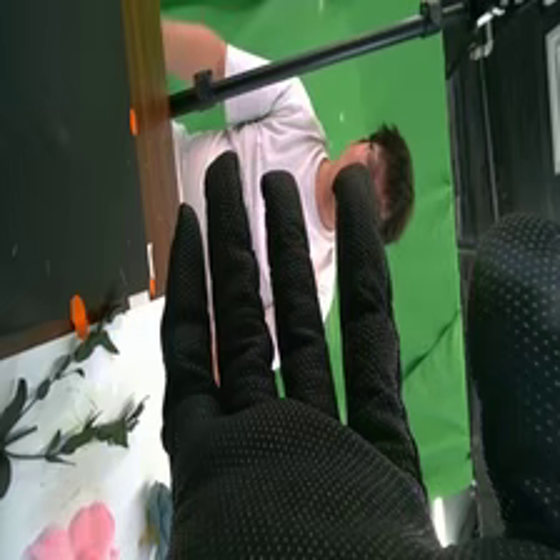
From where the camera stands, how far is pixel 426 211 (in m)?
1.484

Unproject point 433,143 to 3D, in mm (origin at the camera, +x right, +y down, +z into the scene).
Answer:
(828, -415, 1539)

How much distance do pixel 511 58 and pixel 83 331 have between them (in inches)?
145.17

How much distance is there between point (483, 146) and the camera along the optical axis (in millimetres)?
2990

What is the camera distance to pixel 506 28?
2779 mm

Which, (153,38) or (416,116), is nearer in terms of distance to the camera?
(153,38)

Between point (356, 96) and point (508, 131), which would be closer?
point (356, 96)

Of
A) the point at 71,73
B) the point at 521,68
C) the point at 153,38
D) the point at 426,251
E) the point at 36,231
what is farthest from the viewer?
the point at 521,68

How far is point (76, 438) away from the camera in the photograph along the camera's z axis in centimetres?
20.9

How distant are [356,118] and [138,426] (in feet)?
4.692

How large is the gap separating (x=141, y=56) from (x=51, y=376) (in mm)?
277

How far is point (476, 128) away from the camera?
309.5 centimetres

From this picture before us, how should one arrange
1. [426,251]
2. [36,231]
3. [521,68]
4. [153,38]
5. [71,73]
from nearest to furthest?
1. [36,231]
2. [71,73]
3. [153,38]
4. [426,251]
5. [521,68]

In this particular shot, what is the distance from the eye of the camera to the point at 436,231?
4.831 ft

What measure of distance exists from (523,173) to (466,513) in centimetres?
185.0

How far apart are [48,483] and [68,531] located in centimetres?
2.7

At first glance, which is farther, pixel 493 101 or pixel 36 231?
pixel 493 101

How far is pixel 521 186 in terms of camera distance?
2.675 m

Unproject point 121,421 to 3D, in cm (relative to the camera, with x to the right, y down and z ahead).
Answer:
(-15.1, 7.5, 26.2)

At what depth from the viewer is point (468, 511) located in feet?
7.760

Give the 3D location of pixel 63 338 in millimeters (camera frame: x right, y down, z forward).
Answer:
(-161, 25, 205)

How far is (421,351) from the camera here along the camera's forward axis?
1.443m

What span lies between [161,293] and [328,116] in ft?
4.189
